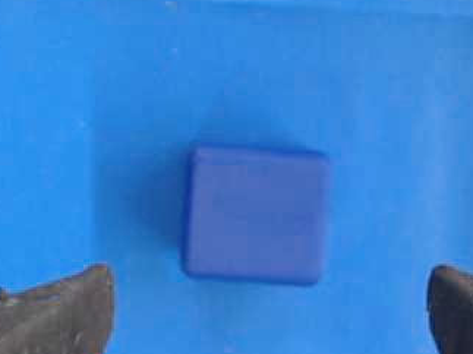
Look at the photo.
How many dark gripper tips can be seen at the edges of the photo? Two
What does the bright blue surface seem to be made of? It seems to be made of plastic.
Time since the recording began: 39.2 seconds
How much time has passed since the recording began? 39.2 seconds
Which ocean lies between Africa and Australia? The Indian Ocean
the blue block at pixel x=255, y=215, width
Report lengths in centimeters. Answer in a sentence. The true width of the blue block at pixel x=255, y=215 is 4 centimeters.
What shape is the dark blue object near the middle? It looks roughly square with slightly rounded corners.
